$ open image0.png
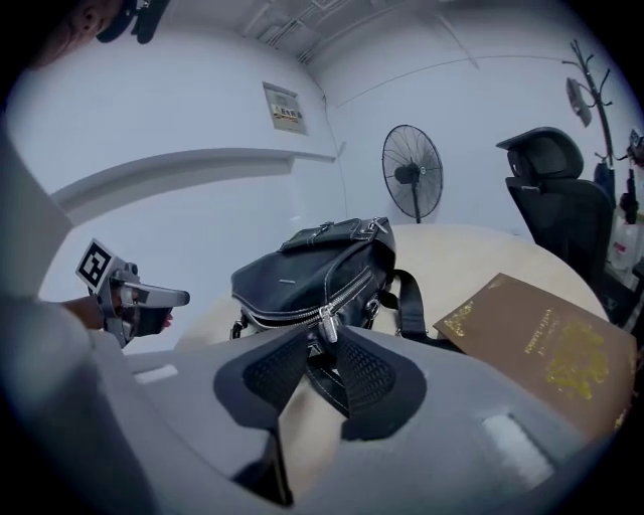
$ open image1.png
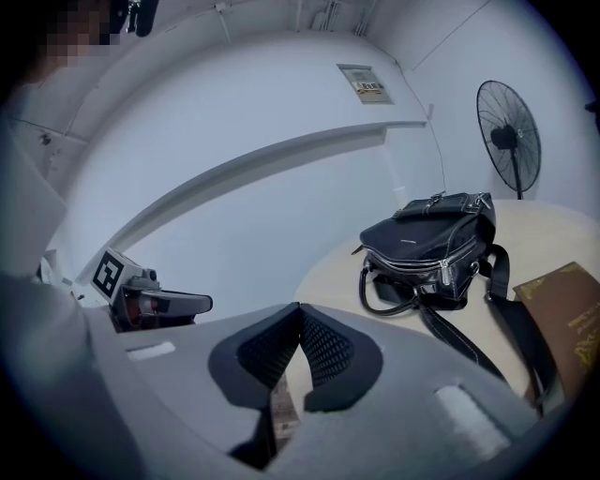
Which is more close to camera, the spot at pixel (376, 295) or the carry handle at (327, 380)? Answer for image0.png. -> the carry handle at (327, 380)
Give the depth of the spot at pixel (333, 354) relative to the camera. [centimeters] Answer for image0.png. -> approx. 14.5 cm
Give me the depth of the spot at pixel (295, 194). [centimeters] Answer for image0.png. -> approx. 128.9 cm
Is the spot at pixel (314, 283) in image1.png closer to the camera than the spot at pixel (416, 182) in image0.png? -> yep
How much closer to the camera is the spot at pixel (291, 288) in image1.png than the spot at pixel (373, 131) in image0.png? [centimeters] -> 17.9 cm
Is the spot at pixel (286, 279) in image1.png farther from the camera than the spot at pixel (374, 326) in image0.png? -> yep
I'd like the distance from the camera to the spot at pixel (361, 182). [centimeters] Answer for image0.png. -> approx. 154.0 cm
